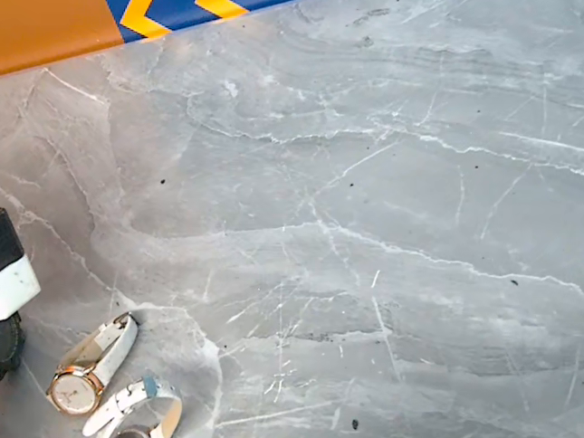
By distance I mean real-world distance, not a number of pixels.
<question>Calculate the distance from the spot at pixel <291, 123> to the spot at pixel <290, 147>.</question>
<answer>~2.5 cm</answer>
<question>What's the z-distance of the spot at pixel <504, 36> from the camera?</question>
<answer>~47.6 cm</answer>
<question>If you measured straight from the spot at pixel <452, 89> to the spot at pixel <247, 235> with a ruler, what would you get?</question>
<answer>~17.5 cm</answer>
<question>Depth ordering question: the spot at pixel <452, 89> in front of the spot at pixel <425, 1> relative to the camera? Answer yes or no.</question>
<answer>Yes</answer>
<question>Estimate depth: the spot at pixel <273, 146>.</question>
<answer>~45.6 cm</answer>
